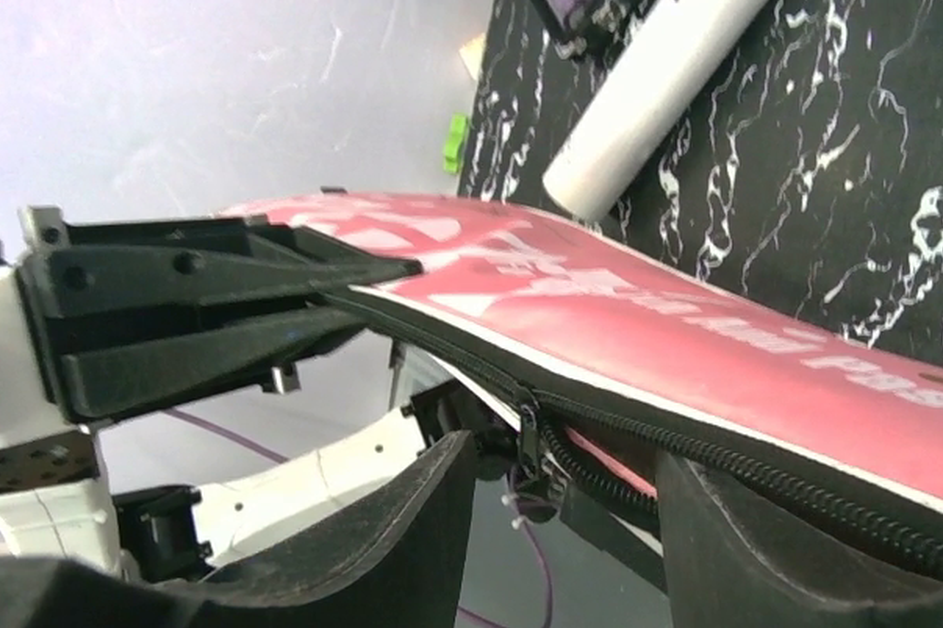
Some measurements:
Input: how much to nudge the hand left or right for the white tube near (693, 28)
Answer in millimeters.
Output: 88 mm right
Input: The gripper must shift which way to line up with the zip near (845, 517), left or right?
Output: right
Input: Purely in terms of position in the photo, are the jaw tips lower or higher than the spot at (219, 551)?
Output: higher
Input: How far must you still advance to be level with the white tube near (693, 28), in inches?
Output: 16.5 in
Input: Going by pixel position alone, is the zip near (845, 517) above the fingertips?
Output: no
